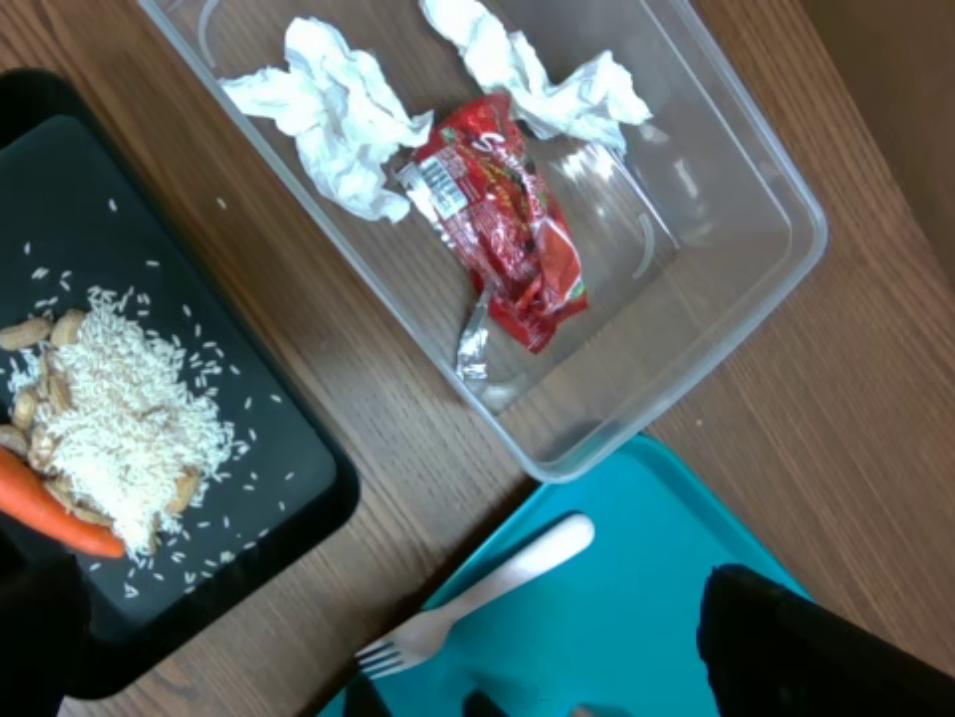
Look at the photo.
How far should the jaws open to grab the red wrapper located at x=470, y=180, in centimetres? 6 cm
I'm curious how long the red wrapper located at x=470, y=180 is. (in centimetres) 12 cm
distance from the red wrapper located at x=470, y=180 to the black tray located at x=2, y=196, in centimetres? 24 cm
